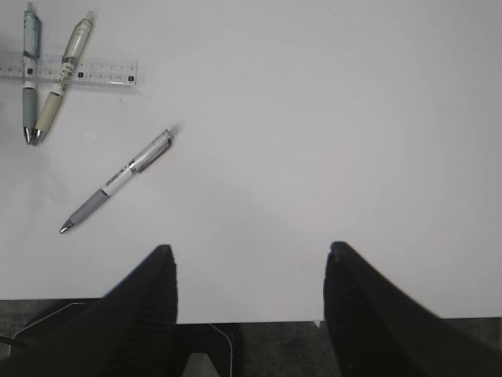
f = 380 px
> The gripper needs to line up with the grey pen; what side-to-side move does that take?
I'd say 0.122 metres to the left.
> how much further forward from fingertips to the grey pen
0.238 metres along the approach axis.
